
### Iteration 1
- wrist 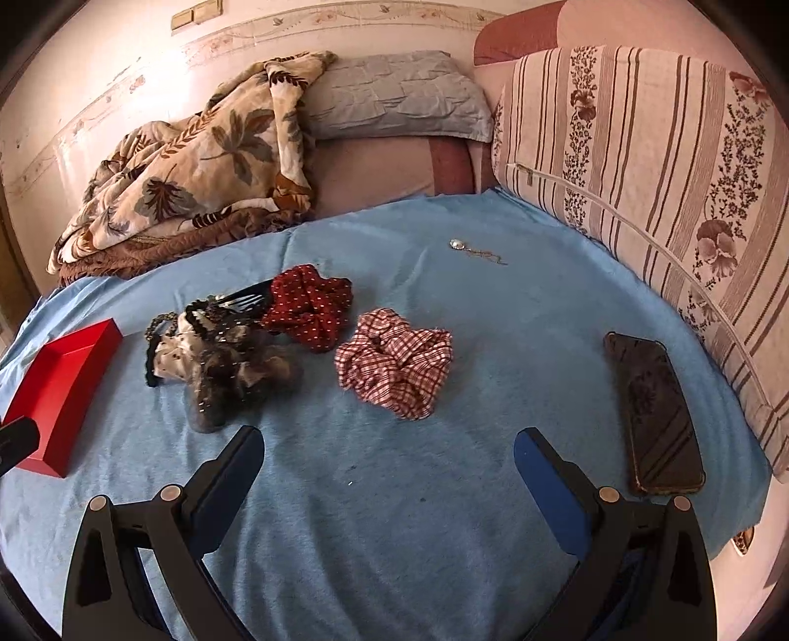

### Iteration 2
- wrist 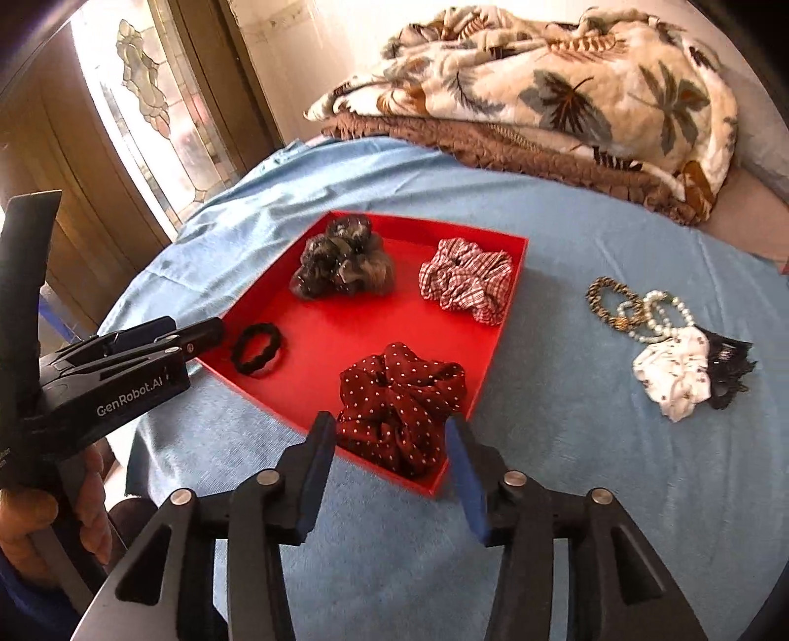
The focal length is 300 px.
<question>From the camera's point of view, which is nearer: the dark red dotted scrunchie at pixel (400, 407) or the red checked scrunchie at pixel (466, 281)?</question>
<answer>the dark red dotted scrunchie</answer>
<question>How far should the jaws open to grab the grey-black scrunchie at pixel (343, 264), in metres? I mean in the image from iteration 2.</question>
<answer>~0.082m</answer>
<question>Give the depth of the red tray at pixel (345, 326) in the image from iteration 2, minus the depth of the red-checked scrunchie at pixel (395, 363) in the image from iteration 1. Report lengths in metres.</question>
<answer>0.056m</answer>
